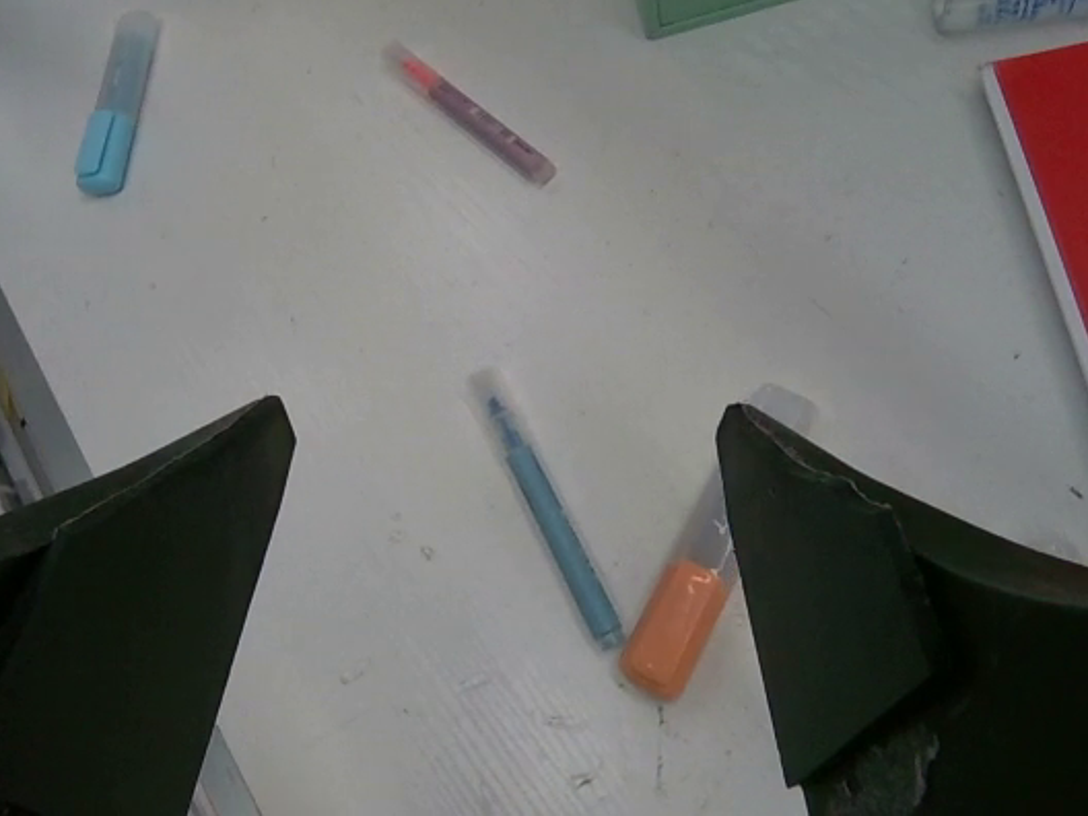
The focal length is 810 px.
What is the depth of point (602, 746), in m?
0.280
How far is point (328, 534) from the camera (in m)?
0.332
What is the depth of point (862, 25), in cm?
36.2
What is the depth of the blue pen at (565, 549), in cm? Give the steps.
Actual size ≈ 12.1 cm
Edge pixels: (478, 374), (615, 648)
Apparent size = √((615 − 478)² + (648 − 374)²) = 306 px
Distance from the camera = focal length × actual size ÷ apparent size = 810 × 12.1 ÷ 306 = 32.0 cm
